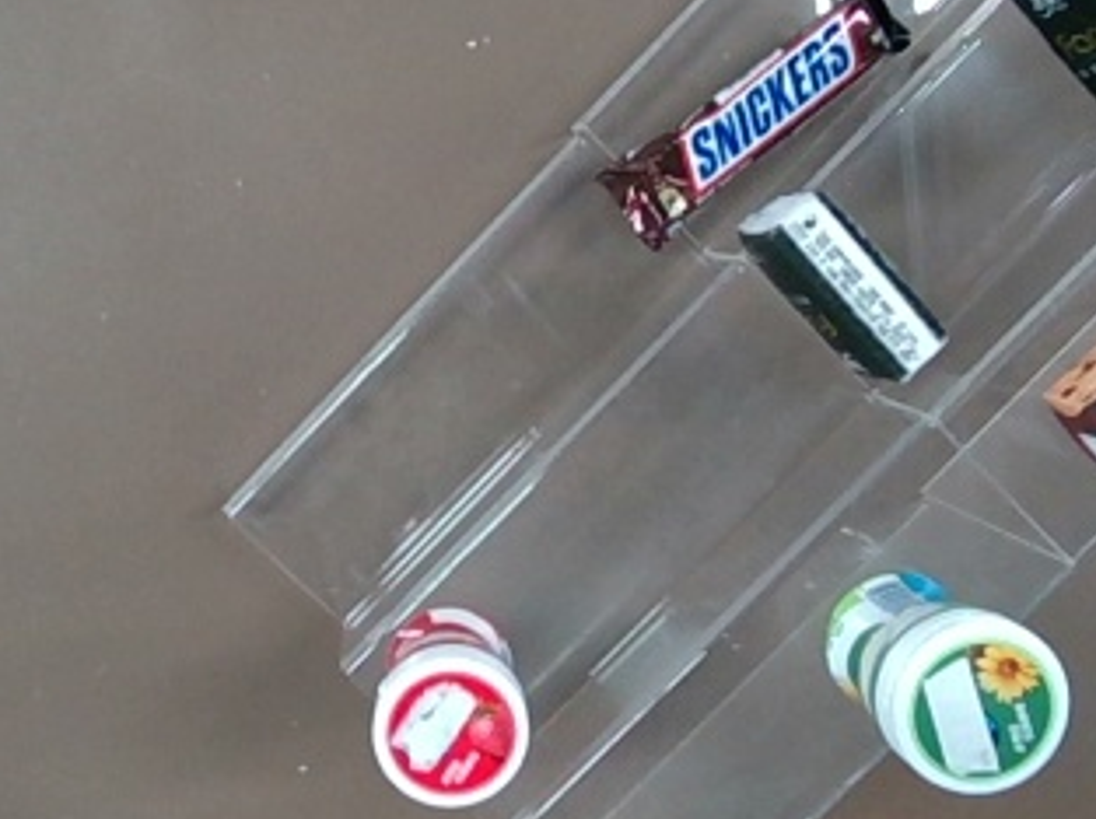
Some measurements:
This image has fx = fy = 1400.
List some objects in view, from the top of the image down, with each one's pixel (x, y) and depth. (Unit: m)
1. chocolate candy bar: [814, 253], 0.448 m
2. white green-lidded container: [975, 701], 0.380 m
3. white red-lidded container: [449, 726], 0.429 m

